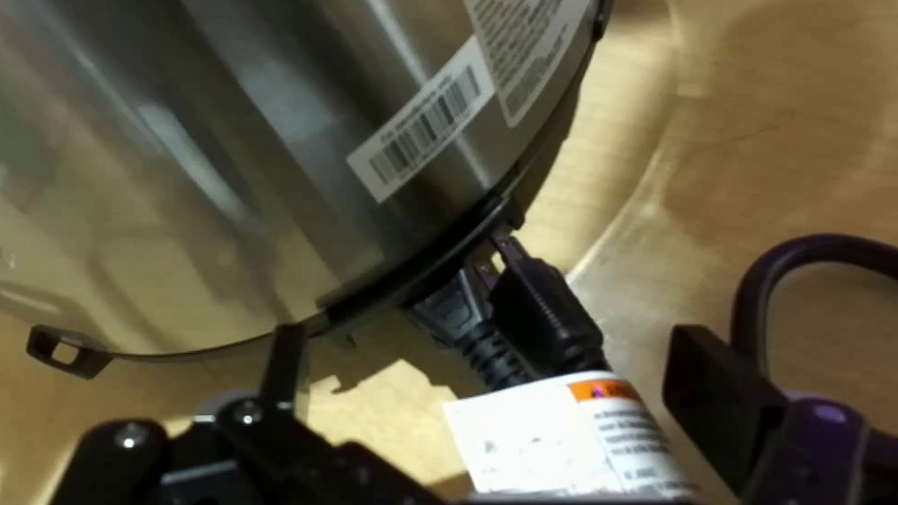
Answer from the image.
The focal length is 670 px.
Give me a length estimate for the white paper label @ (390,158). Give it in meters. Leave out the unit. 0.040
